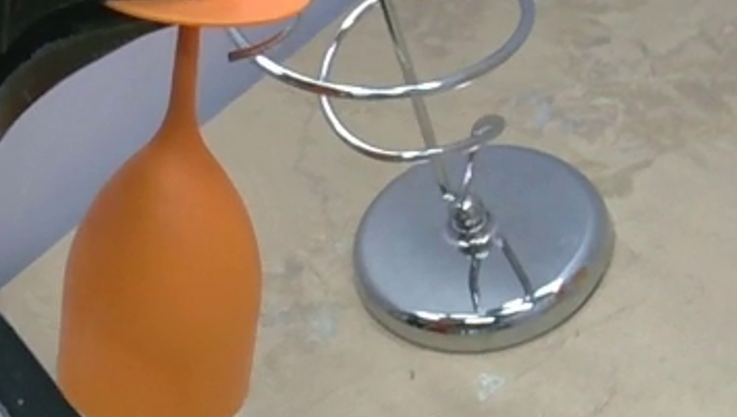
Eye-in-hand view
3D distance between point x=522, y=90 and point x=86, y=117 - 31.8 centimeters
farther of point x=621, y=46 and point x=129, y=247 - point x=621, y=46
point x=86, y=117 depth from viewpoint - 67.4 centimeters
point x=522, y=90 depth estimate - 65.5 centimeters
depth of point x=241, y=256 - 32.7 centimeters
